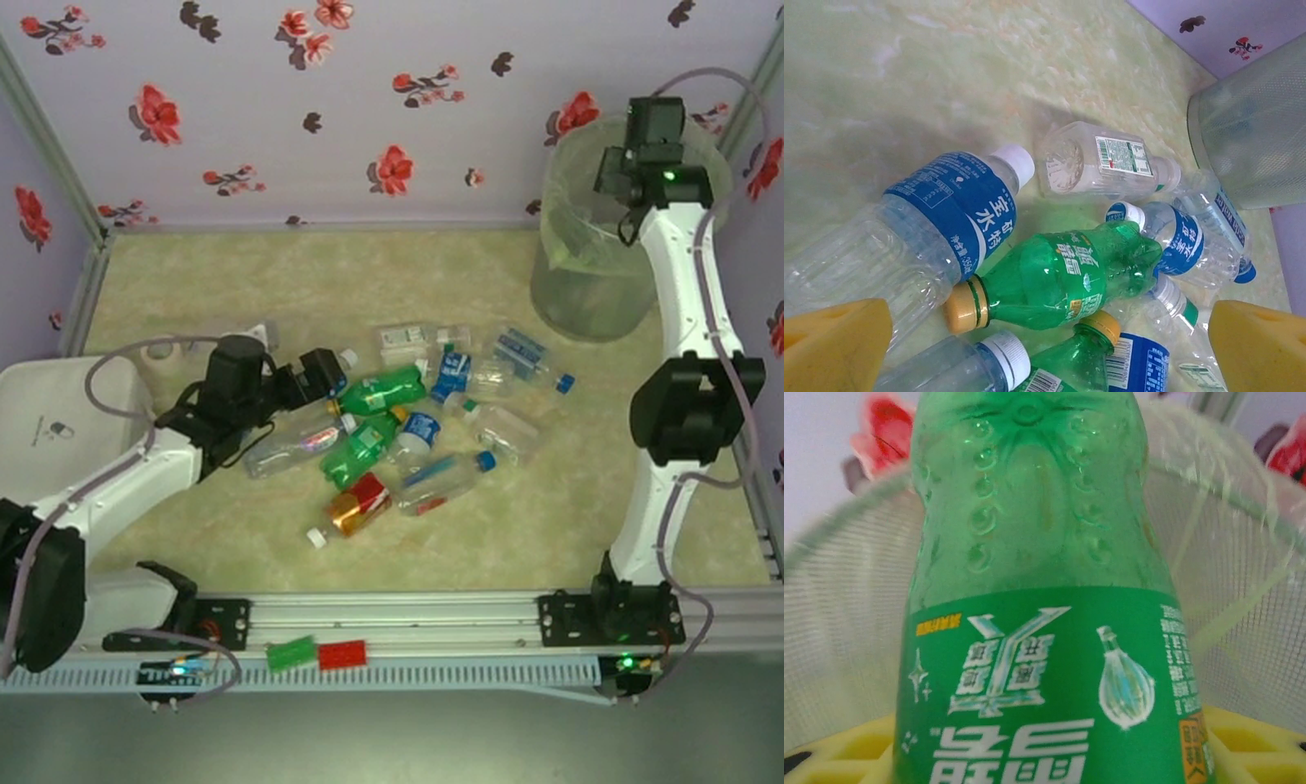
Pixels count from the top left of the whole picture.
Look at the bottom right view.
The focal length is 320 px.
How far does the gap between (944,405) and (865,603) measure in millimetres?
124

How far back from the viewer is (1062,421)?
76 mm

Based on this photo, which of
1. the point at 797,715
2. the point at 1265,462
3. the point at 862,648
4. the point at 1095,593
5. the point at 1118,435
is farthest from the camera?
the point at 1265,462

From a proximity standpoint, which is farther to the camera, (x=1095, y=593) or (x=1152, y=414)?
(x=1152, y=414)

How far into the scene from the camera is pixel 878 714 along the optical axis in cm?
19.8

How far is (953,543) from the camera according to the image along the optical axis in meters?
0.069

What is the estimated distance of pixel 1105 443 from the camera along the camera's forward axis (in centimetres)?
7.9

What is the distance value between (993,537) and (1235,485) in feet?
0.456

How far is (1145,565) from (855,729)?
76 millimetres

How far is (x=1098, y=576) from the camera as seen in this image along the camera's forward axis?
0.063 meters

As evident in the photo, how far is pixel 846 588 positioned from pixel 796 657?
0.121 feet

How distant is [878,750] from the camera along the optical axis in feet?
0.234

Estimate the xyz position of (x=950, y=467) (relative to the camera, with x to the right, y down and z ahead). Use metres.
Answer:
(-0.024, -0.029, 0.077)

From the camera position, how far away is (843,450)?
22.7cm

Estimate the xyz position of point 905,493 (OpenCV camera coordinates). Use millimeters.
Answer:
(-72, -48, 160)

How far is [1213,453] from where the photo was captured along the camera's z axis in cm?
15.5

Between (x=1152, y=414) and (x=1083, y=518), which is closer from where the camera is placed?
(x=1083, y=518)
